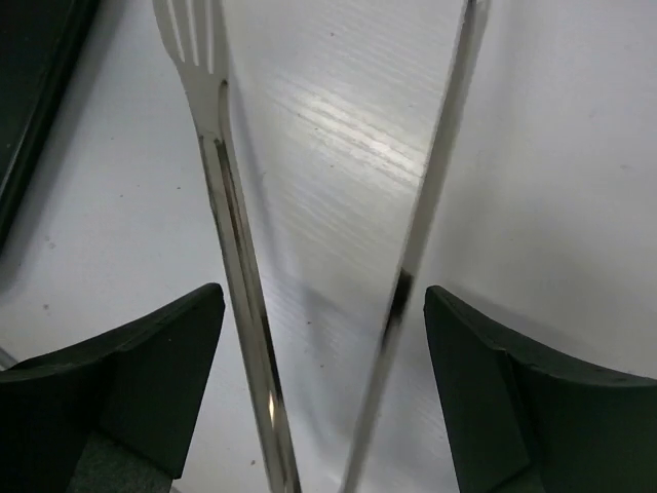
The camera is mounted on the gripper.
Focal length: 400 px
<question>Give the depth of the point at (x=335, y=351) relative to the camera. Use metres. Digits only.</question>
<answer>0.199</answer>
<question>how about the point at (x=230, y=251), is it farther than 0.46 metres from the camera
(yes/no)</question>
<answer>No</answer>
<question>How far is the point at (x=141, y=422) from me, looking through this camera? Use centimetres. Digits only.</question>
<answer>9.2</answer>
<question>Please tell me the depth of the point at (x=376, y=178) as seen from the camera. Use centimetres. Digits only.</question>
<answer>18.5</answer>
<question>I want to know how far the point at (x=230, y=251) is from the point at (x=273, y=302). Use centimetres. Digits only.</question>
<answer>3.4</answer>
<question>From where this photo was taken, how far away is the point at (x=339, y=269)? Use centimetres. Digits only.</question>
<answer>19.4</answer>
